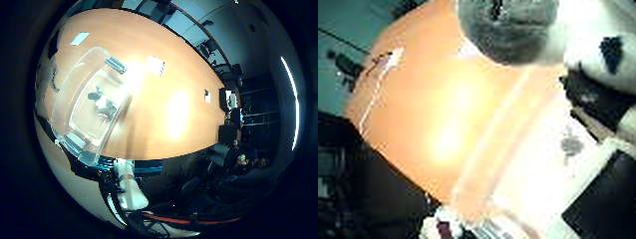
[request] What's farther from the viewpoint: point (x=376, y=128) or point (x=422, y=191)?
[reply] Point (x=422, y=191)
[request] Camera-to-point (x=503, y=99) range in centimeters?
[reply] 59.4 centimetres
[request] From this vantage point, how far off is point (x=553, y=156) in centimeters?
[reply] 42.6 centimetres
[request] Point (x=527, y=80) to point (x=422, y=191), how far in centimeters?
[reply] 192.1 centimetres
[request] What is the distance between the camera and point (x=527, y=80) in centimeters?
[reply] 35.9 centimetres
[request] Depth estimate for point (x=505, y=136), please. [centimeters]
[reply] 39.8 centimetres
[request] Please tell me the depth of point (x=472, y=204) as seen from the camera. [centimeters]
[reply] 40.3 centimetres
